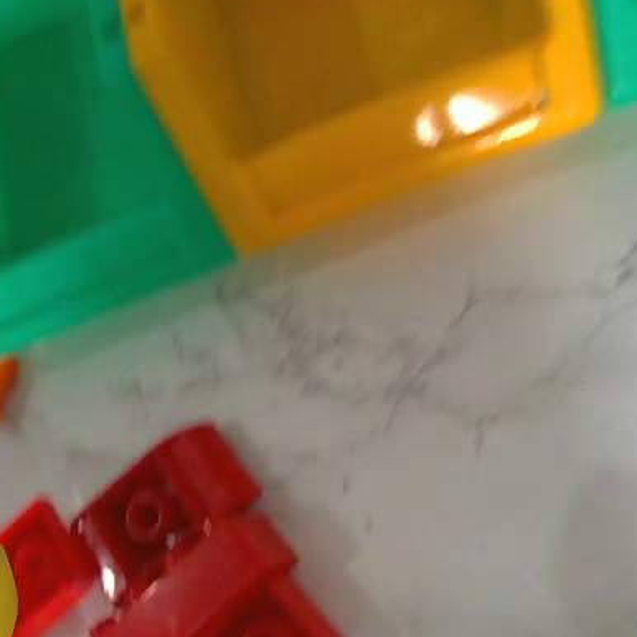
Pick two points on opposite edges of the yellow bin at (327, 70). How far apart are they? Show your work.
True size ≈ 12.6 cm
Edge pixels: (148, 95), (590, 24)
Apparent size = √((590 - 148)² + (95 - 24)²) = 448 px
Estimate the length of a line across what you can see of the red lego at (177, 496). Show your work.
True size ≈ 5.4 cm
Edge pixels: (99, 561), (233, 451)
Apparent size = √((233 - 99)² + (561 - 451)²) = 173 px
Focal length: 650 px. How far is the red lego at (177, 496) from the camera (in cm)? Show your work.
Depth = focal length · true size / apparent size = 650 · 5.4 / 173 = 20.3 cm
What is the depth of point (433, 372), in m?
0.215
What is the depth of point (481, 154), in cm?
20.0
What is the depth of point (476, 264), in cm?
22.0
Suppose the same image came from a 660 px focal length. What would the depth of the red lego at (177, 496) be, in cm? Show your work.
Depth = focal length · true size / apparent size = 660 · 5.4 / 173 = 20.6 cm
